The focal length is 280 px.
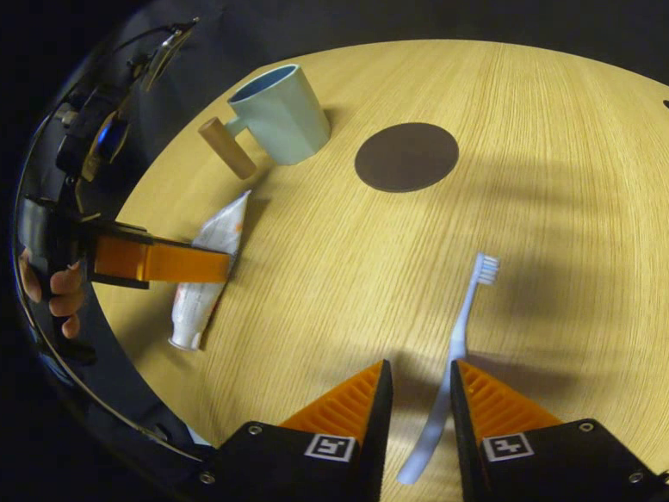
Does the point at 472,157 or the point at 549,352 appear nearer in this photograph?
the point at 549,352

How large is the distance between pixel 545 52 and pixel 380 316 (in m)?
0.505

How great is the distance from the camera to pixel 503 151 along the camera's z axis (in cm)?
18.4

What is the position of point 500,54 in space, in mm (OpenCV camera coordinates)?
(216, -345, 258)

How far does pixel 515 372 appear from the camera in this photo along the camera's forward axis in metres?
0.120

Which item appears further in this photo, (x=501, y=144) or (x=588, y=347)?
(x=501, y=144)

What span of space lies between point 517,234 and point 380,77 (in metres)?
0.309

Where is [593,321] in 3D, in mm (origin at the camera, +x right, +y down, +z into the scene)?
(152, 52, 107)

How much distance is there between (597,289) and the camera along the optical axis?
0.112m

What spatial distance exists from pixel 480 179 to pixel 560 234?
78mm

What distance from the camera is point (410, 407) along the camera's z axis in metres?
0.138

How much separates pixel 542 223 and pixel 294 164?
0.239 meters

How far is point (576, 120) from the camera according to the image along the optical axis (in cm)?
16.5

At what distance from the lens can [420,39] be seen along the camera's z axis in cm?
35.8

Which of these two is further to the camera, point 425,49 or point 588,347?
point 425,49

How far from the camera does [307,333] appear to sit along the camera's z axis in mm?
186

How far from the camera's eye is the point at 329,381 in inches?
6.57

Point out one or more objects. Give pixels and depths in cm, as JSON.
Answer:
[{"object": "toothbrush", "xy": [458, 344], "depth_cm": 14.1}]
